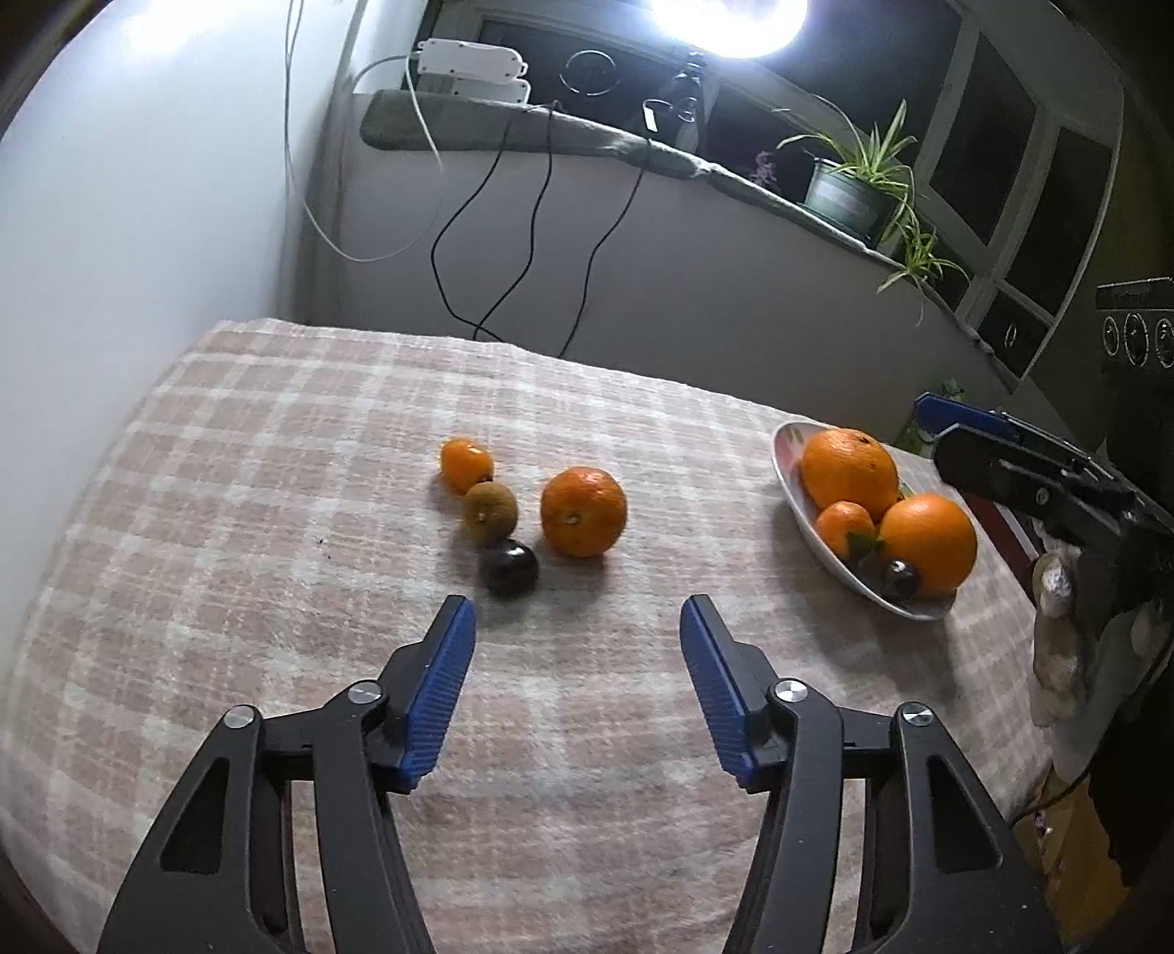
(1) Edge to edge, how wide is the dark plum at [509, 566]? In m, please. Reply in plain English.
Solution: My estimate is 0.024 m.
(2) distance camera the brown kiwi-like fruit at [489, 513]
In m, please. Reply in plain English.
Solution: Roughly 0.189 m from the viewpoint.
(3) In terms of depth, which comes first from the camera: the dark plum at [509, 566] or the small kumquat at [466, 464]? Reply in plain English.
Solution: The dark plum is in front.
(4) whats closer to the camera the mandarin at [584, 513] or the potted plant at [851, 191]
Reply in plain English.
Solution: That's the mandarin.
